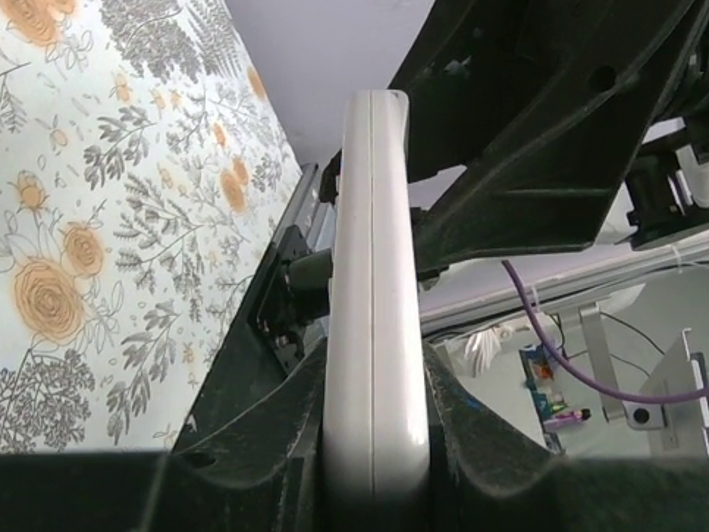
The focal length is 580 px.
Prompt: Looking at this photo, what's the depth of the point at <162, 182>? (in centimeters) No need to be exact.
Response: About 41cm.

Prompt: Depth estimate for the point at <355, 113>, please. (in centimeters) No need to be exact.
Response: About 16cm.

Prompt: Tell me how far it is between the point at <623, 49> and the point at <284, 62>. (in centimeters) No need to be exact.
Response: About 62cm.

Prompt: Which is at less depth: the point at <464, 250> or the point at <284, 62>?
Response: The point at <464, 250>.

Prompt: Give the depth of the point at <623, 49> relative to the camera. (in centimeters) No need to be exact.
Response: About 17cm.

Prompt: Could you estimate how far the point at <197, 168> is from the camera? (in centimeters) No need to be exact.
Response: About 47cm.

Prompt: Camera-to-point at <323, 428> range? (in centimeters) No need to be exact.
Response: About 9cm.

